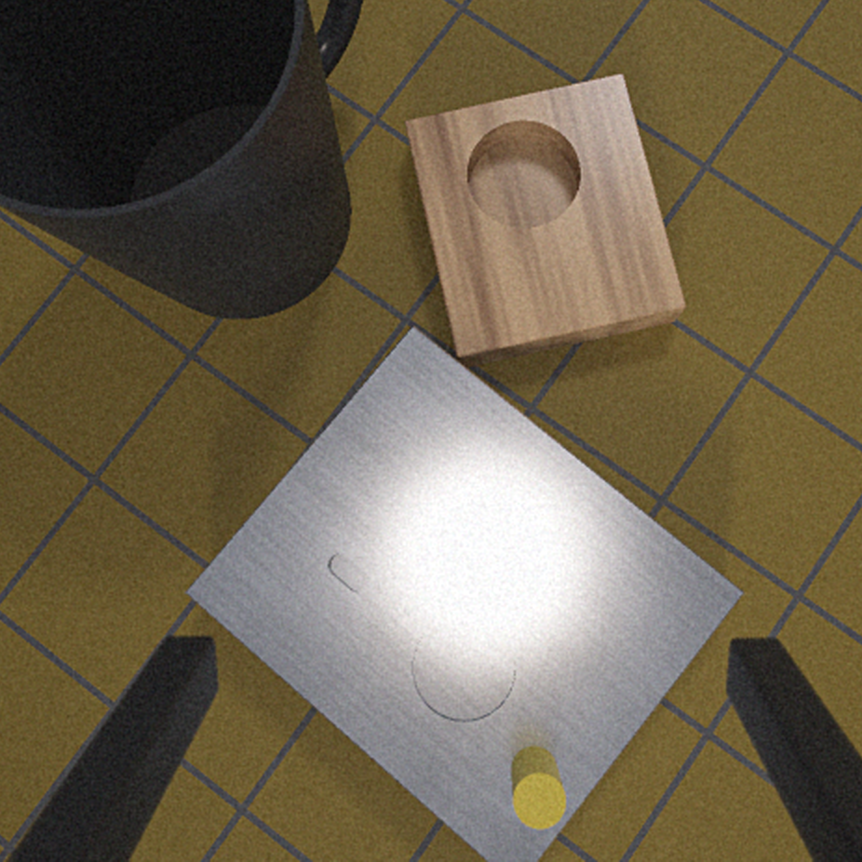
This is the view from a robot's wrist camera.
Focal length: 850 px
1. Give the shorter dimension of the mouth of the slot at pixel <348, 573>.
0.6 cm
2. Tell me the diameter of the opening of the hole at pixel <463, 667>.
2.9 cm
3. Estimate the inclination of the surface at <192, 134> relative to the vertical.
90 degrees
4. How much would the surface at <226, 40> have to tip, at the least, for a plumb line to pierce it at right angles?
85 degrees
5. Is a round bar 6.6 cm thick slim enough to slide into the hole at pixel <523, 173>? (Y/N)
N
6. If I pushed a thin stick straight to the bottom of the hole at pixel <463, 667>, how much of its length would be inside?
0.3 cm
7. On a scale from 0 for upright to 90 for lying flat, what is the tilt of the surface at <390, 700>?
90 degrees
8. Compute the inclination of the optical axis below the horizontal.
81 degrees
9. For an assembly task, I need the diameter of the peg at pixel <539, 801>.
1.3 cm
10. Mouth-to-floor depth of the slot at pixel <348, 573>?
0.4 cm
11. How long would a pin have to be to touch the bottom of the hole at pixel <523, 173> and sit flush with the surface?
1.3 cm
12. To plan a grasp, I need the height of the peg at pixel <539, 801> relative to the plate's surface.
2.8 cm
